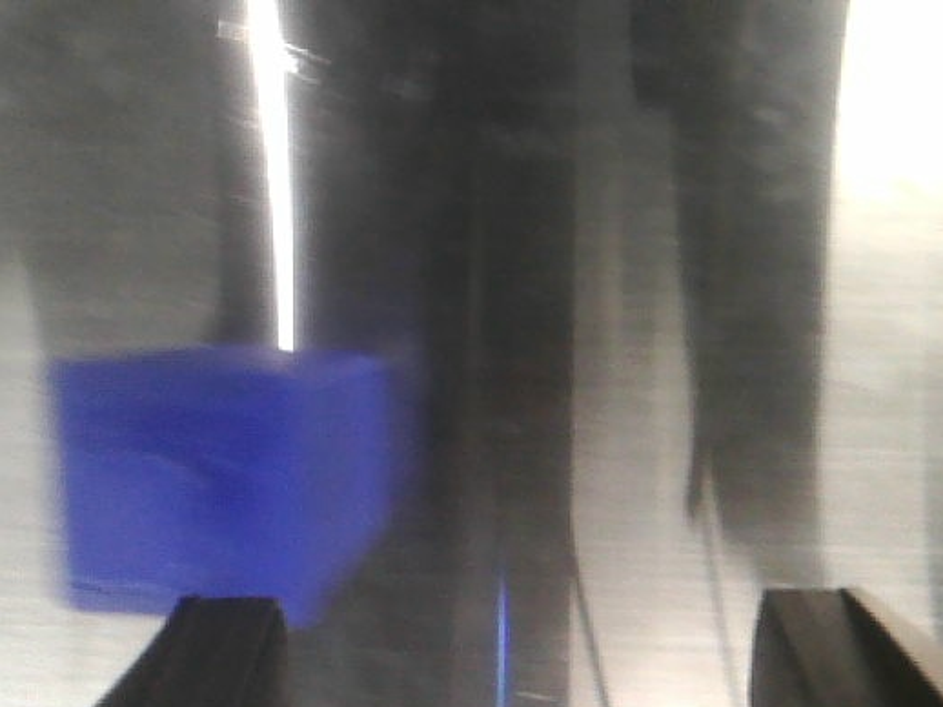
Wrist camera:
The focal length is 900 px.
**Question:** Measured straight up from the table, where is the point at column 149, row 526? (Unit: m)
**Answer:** The point at column 149, row 526 is 0.076m above the table.

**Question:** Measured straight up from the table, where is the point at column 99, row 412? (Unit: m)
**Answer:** The point at column 99, row 412 is 0.074m above the table.

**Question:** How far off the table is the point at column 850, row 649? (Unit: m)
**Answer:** Measured up from the table, the point at column 850, row 649 is at 0.121m.

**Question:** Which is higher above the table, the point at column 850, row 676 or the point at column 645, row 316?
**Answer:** The one that's higher is the point at column 850, row 676.

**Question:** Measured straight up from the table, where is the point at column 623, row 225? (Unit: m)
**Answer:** The point at column 623, row 225 is 0.000m above the table.

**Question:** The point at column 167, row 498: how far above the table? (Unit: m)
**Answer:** Relative to the table, the height of the point at column 167, row 498 is 0.076m.

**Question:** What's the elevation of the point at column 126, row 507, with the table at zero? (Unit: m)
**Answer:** The point at column 126, row 507 is 0.076m above the table.

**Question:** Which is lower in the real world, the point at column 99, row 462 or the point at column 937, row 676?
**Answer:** Of the point at column 99, row 462 and the point at column 937, row 676, the point at column 99, row 462 is lower.

